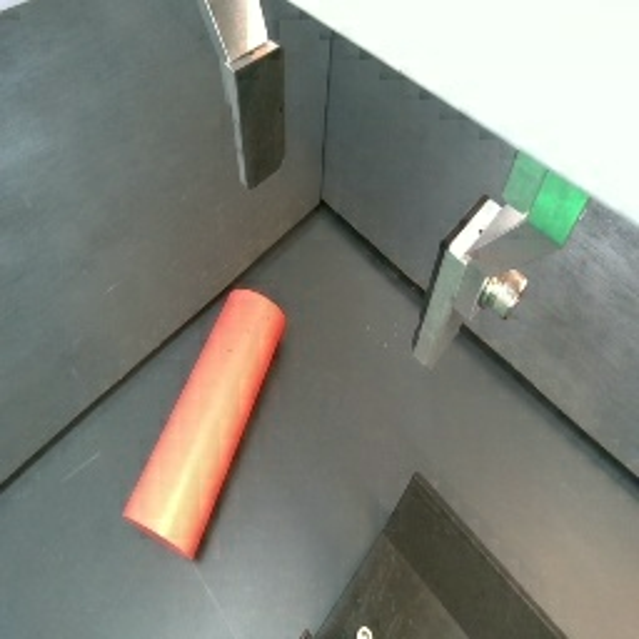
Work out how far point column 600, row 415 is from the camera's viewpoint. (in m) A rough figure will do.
0.29
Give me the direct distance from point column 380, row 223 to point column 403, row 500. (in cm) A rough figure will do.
20
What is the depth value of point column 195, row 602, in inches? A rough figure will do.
10
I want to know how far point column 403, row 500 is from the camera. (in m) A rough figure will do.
0.25
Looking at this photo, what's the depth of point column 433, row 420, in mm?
306
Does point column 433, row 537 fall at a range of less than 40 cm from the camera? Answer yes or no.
yes
